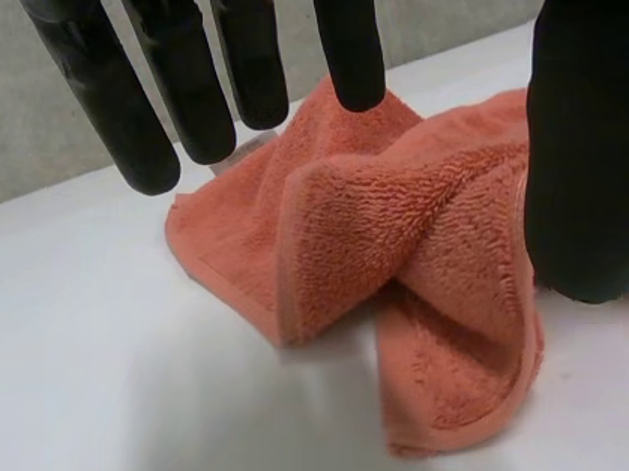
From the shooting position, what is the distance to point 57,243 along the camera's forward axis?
1.636 feet

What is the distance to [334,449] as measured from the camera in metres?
0.22

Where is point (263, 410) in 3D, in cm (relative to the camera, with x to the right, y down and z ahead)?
(-2.1, 7.4, 25.0)

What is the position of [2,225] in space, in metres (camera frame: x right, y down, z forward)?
(-0.311, -0.010, 0.596)

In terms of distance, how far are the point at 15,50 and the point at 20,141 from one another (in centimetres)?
9.8

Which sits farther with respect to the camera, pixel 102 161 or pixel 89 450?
pixel 102 161

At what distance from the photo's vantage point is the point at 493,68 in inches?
23.72

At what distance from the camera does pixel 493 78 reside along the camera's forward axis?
0.57 metres

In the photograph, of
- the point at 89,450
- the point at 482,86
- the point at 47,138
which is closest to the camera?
the point at 89,450

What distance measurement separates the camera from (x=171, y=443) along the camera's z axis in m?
0.25

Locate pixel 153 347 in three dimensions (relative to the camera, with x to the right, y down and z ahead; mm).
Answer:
(-84, 59, 314)

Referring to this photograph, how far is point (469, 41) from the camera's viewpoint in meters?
0.73

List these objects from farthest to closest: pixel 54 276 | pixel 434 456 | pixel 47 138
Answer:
pixel 47 138, pixel 54 276, pixel 434 456

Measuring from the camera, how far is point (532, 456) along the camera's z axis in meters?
0.19

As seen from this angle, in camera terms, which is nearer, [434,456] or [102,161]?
[434,456]

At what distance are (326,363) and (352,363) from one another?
12mm

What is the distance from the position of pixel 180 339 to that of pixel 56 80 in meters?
0.45

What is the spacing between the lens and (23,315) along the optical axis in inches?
15.46

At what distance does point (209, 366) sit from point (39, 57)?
19.40 inches

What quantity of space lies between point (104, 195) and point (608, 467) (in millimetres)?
515

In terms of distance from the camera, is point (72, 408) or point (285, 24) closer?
point (72, 408)

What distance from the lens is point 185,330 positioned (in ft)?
1.05

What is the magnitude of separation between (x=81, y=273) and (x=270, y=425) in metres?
0.24
